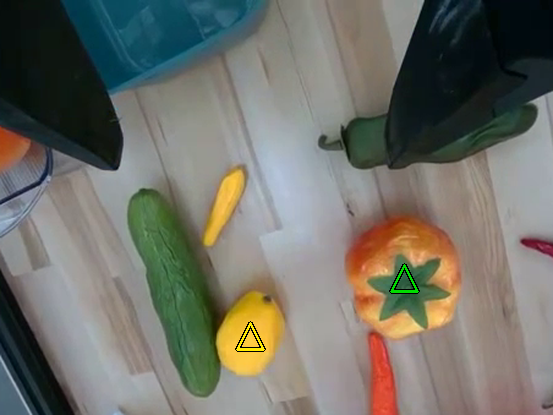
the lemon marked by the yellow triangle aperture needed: 4.5 centimetres
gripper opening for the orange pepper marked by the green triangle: 6.6 centimetres
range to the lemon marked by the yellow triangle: 28.5 centimetres
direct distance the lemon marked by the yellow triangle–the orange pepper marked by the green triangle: 11.6 centimetres
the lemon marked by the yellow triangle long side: 6.3 centimetres
